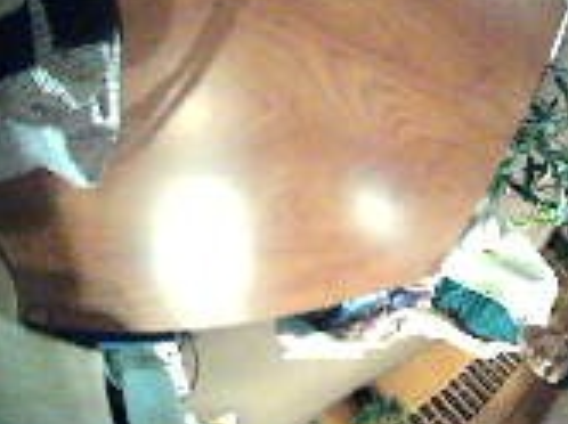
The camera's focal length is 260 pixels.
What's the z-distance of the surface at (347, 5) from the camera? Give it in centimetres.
14.5

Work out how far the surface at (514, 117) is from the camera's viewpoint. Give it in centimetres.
27.3

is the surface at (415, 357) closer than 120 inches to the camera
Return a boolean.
false

